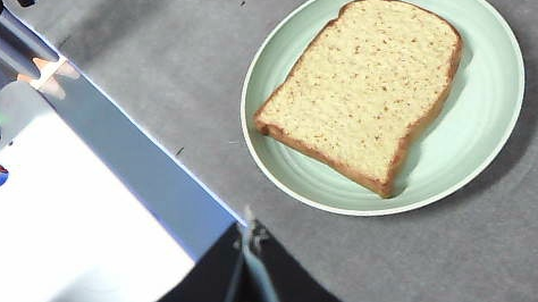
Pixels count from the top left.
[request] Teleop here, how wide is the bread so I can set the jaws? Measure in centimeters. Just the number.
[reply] 11.1
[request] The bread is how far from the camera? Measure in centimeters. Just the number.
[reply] 37.3
